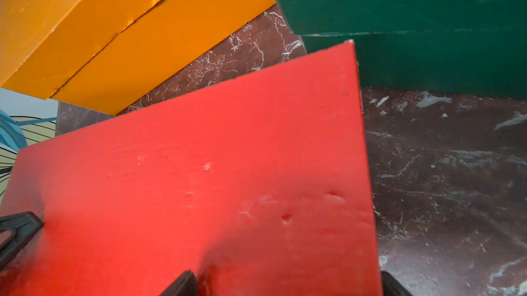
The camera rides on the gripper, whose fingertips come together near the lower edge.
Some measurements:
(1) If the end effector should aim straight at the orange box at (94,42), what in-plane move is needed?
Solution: 213 mm left / 100 mm up
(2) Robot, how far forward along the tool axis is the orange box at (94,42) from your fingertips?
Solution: 196 mm
